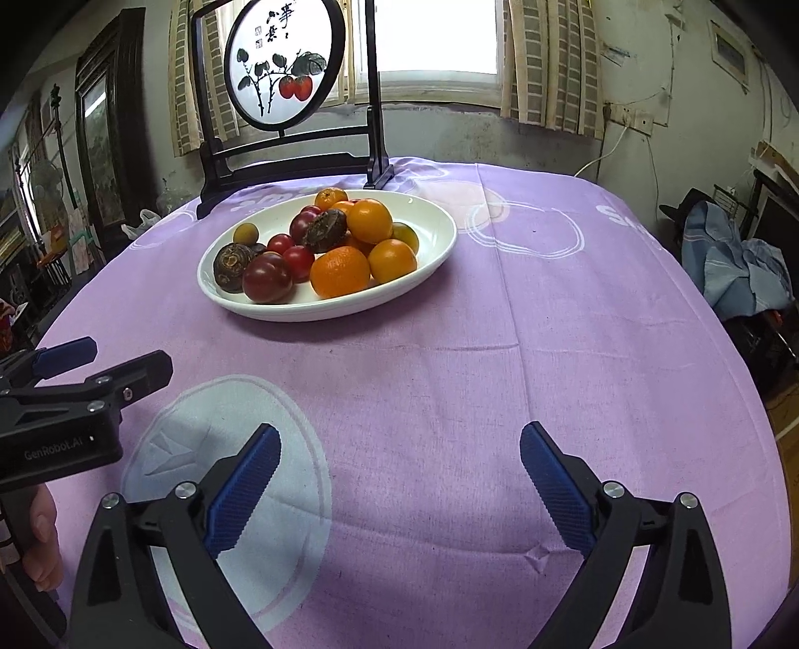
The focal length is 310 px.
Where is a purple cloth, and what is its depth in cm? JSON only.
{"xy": [559, 316], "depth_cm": 22.4}
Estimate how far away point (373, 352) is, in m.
0.210
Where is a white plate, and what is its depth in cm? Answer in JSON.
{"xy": [437, 230], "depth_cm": 29.7}
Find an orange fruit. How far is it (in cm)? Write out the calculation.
Location: (342, 271)
Endpoints: (309, 278), (369, 264)
Size in the image = √((369 - 309)² + (278 - 264)²) = 62 px
Physical size ≈ 4.5 cm
Distance from the camera = focal length × physical size / size in the image = 310 × 4.5 / 62 = 22.5 cm
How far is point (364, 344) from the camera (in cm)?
21.5
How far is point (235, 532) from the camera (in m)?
0.066
